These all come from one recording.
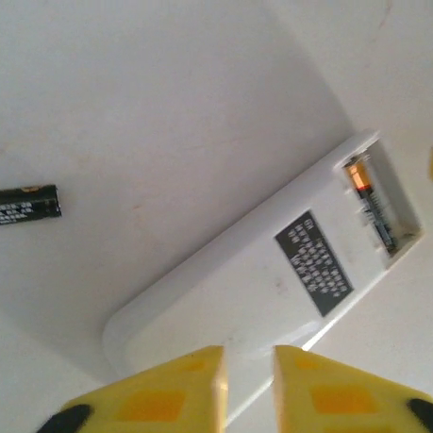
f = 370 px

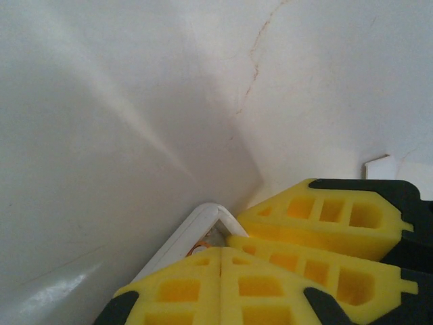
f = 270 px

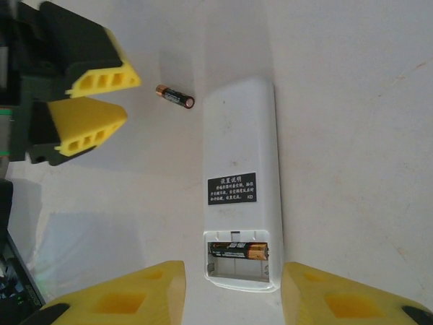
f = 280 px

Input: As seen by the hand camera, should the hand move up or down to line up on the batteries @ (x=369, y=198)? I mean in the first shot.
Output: up
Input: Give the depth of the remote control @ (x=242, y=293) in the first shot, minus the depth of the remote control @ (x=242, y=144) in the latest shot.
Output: -5.2 centimeters
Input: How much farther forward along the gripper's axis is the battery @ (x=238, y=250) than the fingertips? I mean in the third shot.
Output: 6.2 centimeters
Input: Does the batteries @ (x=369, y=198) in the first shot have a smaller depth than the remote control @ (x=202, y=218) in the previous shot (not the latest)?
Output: no
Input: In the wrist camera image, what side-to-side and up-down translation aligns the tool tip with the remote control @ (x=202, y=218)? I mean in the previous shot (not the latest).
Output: left 0.7 centimeters; up 0.6 centimeters
